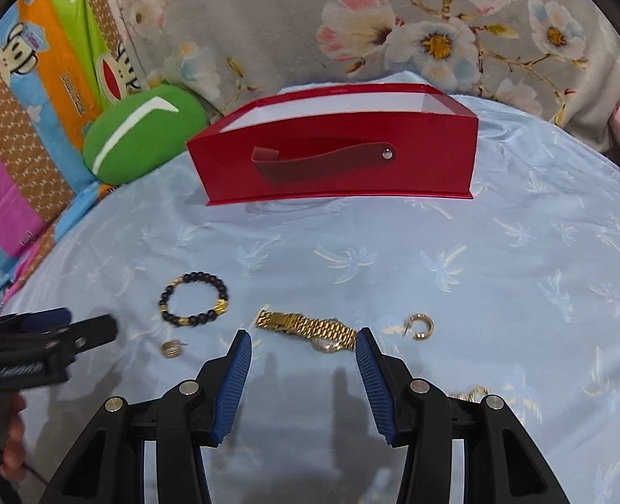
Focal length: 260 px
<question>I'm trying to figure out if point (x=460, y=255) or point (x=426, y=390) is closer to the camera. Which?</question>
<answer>Point (x=426, y=390)</answer>
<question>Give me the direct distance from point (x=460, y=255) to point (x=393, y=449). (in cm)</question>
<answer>~15.5 cm</answer>
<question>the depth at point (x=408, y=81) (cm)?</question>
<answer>~44.4 cm</answer>
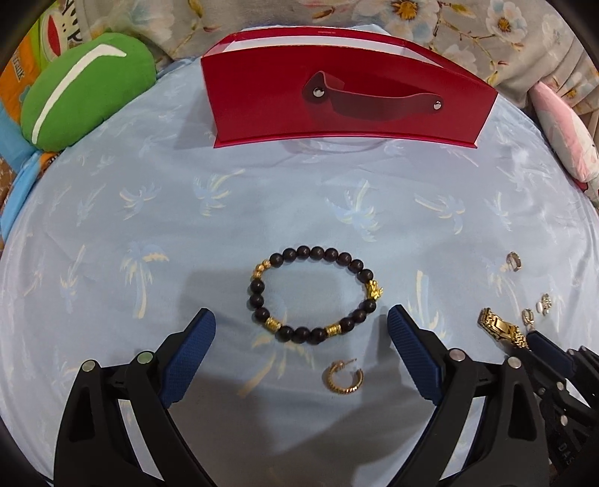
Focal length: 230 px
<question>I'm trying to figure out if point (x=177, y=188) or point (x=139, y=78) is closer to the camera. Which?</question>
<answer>Point (x=177, y=188)</answer>
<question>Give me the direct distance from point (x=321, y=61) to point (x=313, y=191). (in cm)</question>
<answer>~11.1 cm</answer>
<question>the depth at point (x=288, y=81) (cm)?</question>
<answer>~15.6 cm</answer>
